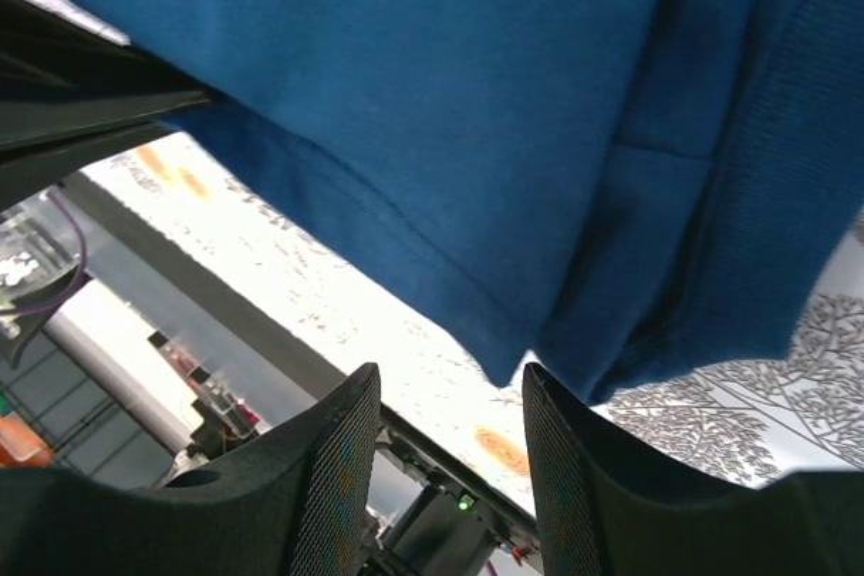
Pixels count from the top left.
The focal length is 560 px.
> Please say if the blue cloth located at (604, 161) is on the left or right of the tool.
Right, I think.
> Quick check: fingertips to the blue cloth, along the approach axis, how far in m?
0.008 m from the fingertips.
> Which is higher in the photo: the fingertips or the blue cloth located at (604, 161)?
The blue cloth located at (604, 161) is higher in the photo.
